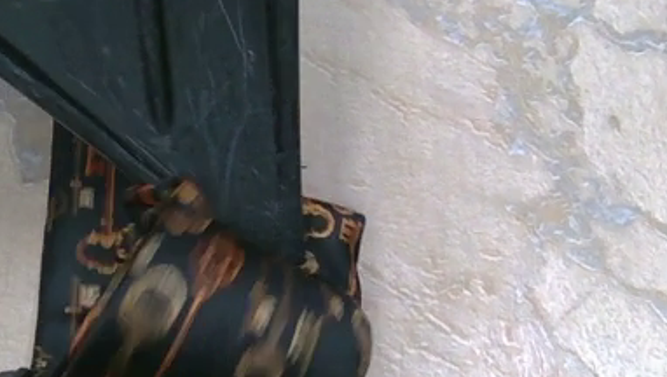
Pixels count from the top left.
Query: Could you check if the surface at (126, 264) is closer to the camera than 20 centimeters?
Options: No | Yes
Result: Yes
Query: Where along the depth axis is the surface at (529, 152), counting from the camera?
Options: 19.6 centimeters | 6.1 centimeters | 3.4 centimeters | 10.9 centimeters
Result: 19.6 centimeters
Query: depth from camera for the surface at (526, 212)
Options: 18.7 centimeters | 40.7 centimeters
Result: 18.7 centimeters
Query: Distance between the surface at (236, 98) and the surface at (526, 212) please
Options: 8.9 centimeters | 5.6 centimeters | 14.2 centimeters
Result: 8.9 centimeters
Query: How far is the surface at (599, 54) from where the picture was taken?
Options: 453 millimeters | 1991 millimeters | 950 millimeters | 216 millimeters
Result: 216 millimeters
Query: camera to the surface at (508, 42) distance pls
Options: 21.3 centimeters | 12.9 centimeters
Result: 21.3 centimeters
